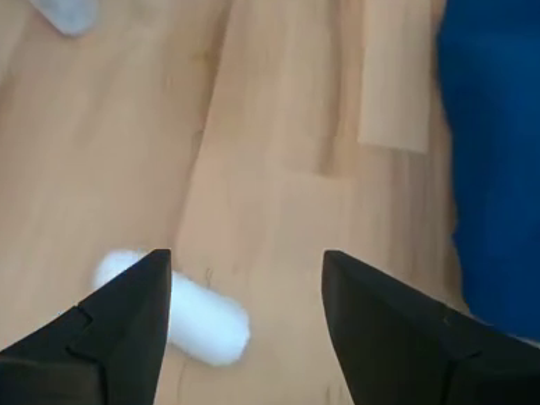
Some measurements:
Relative to the camera, is the surface at (358, 340) farther off than the surface at (422, 274)? (yes/no) -> no
I want to know how far the surface at (535, 244) is from the camera. Answer in centimetres. -> 21.9 cm
Let me know whether the surface at (318, 334) is farther from the camera than 10 cm. (yes/no) -> yes
Quick one: depth of the surface at (4, 401) (centimetres)? -> 3.3 cm
